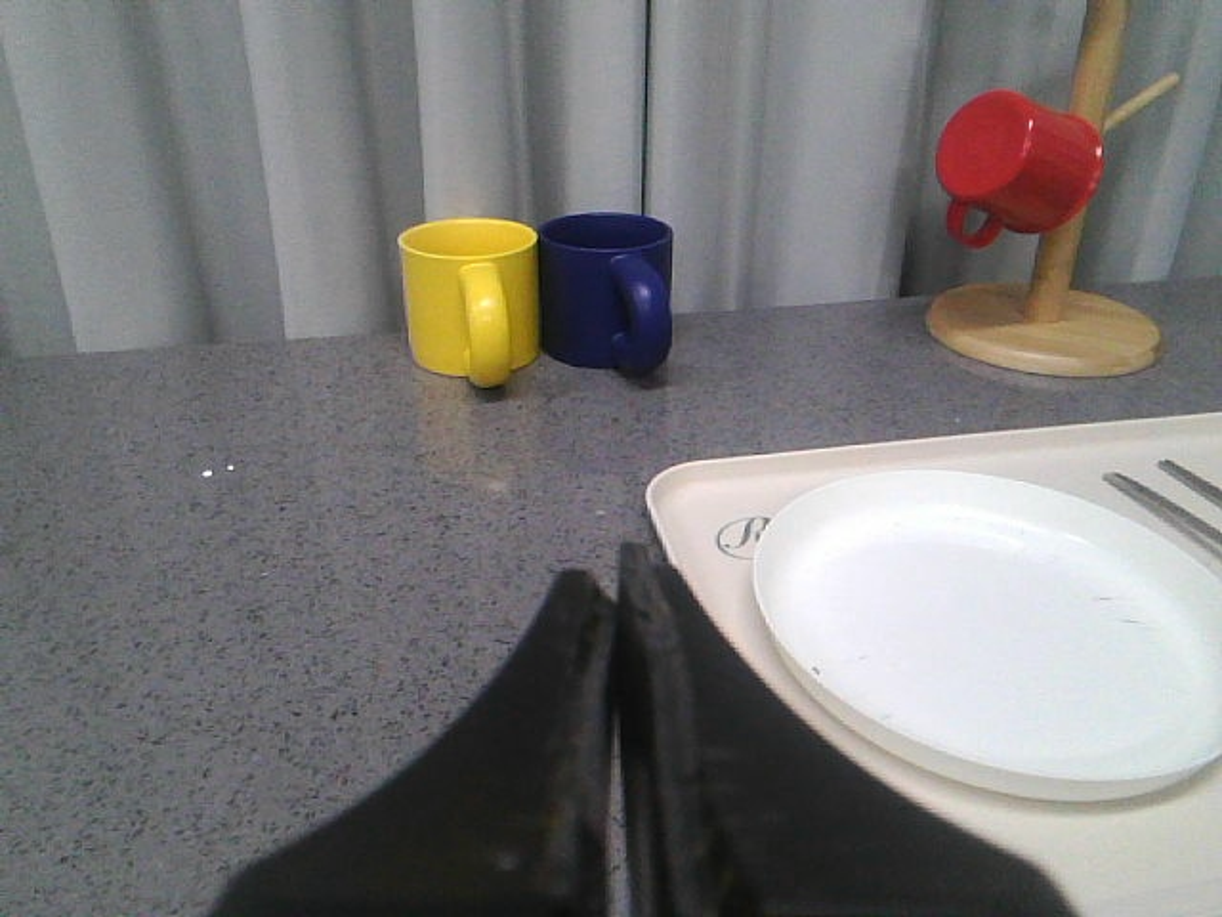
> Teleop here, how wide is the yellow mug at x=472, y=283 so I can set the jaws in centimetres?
approx. 8.4 centimetres
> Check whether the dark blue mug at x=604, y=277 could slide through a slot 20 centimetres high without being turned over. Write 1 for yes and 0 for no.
1
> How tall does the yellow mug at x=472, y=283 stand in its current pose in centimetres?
approx. 7.9 centimetres
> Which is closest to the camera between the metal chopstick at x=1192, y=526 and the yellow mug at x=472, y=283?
the metal chopstick
